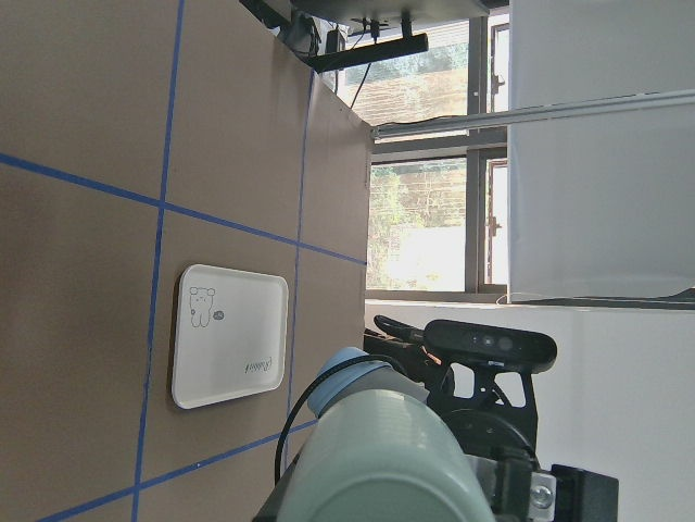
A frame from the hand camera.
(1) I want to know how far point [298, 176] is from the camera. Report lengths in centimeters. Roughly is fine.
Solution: Estimated at 109 cm.
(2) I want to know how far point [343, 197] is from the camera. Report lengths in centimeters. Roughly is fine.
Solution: Estimated at 130 cm.
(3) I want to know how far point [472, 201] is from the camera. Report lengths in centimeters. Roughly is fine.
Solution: Estimated at 280 cm.
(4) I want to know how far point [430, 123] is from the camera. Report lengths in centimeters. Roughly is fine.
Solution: Estimated at 141 cm.
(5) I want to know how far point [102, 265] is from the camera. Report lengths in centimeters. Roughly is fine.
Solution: Estimated at 64 cm.
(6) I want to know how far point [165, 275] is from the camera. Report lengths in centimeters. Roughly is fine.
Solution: Estimated at 74 cm.
